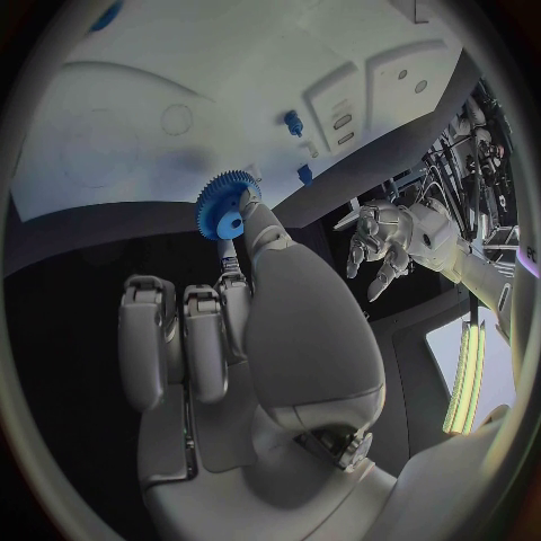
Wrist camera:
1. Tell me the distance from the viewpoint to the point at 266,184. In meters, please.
0.22 m
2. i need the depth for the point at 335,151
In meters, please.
0.18 m
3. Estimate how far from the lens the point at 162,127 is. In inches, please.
3 in
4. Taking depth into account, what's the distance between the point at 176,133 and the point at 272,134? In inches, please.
4 in
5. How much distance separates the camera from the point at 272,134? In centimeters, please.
13 cm
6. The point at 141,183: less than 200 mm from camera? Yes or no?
yes
